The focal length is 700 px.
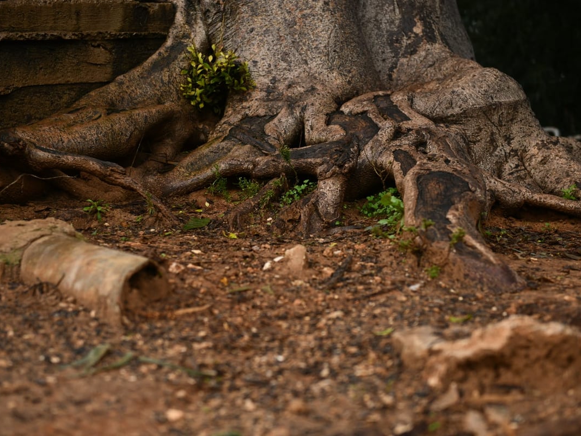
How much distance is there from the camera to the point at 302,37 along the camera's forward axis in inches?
262

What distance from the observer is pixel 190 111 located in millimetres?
6620

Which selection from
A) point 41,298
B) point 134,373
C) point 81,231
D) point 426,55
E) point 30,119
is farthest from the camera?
point 426,55

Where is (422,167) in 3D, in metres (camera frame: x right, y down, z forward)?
(0.95, -0.37, 5.03)

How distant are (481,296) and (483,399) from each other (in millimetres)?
1201

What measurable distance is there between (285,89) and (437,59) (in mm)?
1698

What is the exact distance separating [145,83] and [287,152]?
1782 millimetres

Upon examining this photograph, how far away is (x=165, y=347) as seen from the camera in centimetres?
327

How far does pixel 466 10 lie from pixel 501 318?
428 inches

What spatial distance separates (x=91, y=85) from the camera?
6.34 meters

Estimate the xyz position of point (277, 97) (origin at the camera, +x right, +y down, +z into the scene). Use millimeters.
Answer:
(-116, -1119, 6472)

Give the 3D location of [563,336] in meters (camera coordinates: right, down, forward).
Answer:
(1.10, 0.48, 2.82)

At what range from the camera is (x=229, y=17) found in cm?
672

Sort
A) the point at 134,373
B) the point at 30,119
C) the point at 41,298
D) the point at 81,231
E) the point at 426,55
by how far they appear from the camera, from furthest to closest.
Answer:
the point at 426,55 > the point at 30,119 > the point at 81,231 > the point at 41,298 > the point at 134,373

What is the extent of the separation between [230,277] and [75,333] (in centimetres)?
106

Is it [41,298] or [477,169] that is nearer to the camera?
[41,298]

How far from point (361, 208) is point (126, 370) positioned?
3076 millimetres

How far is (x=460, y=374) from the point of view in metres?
2.81

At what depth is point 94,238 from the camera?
15.9ft

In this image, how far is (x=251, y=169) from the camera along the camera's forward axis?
5801mm

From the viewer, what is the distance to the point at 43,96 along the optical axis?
609 centimetres

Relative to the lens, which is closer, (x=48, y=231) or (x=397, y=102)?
(x=48, y=231)

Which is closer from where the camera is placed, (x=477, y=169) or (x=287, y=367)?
(x=287, y=367)
